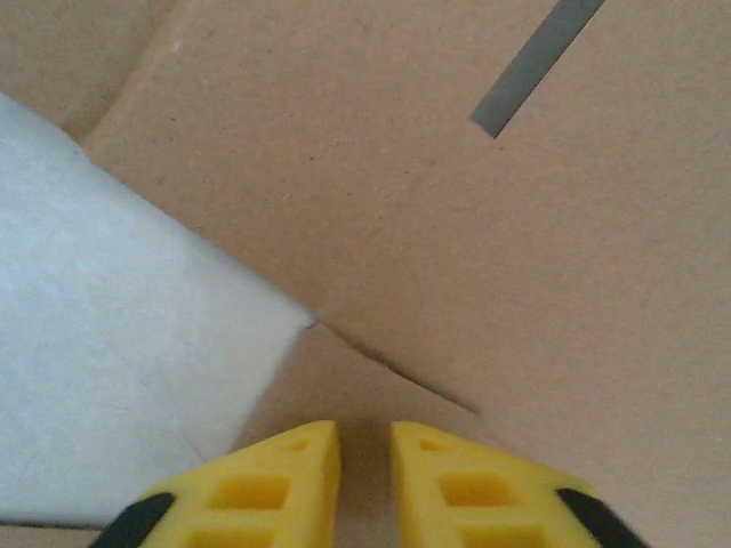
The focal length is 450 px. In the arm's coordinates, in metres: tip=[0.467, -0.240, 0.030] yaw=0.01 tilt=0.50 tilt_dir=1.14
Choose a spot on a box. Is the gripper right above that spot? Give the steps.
Box: at (531, 273)
Where the gripper would land: (355, 434)
Gap right in the picture ≈ 0.043 m
Gap up in the picture ≈ 0.035 m
Picture right, in the arm's axes = (cos(yaw), sin(yaw)) = (cos(0.01), sin(0.01)) = (1.000, 0.010)
Picture up, in the arm's axes = (-sin(yaw), cos(yaw)) = (-0.010, 1.000)
Move = gap right × picture right + gap up × picture up = 0.043 × (1.000, 0.010) + 0.035 × (-0.010, 1.000) = (0.043, 0.035) m
New position = tip + move = (0.467, -0.240) + (0.043, 0.035) = (0.510, -0.205) m
Length of the move = √(0.043² + 0.035²) = 0.055 m
Lined up (within 0.02 m)? 0.055 ≥ 0.02, so no
